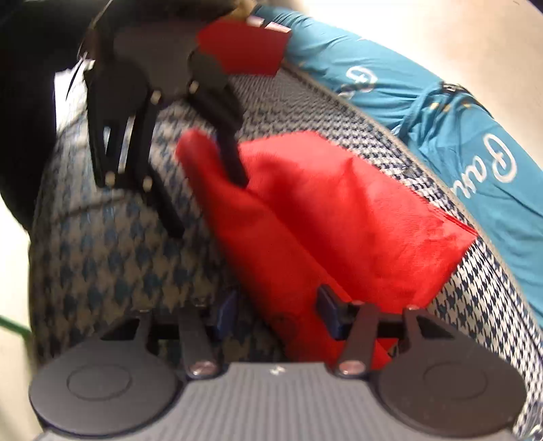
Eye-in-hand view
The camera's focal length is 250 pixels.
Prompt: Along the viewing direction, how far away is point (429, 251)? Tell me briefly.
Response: I'd estimate 6.9 in.

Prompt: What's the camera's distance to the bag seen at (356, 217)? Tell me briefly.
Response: Roughly 7.8 in from the viewpoint.

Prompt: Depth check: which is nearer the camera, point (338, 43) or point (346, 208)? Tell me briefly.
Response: Pretty sure it's point (346, 208).

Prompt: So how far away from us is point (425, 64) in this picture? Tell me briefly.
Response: Around 14.7 in.

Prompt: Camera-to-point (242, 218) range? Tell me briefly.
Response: Point (242, 218) sits about 7.0 in away.

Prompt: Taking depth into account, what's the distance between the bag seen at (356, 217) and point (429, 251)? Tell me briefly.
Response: I'd say 2.6 in.

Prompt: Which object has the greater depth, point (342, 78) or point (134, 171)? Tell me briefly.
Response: It would be point (342, 78).

